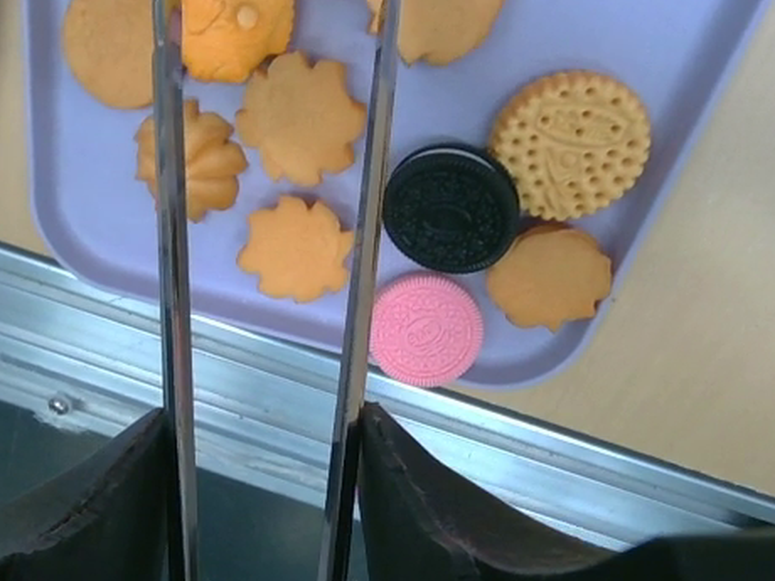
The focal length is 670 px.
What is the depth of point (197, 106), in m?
0.238
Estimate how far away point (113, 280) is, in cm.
27.8
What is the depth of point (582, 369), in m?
0.267
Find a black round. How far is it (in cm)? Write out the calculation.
Position in the image: (448, 197)
Opposite edges: (450, 145), (450, 271)
Apparent span = 271 − 145 = 126 px
Real span ≈ 4.4 cm
Depth = focal length × real span ÷ apparent span = 670 × 4.4 ÷ 126 = 23.4 cm
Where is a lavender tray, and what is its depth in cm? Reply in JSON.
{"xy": [654, 7], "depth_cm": 19.5}
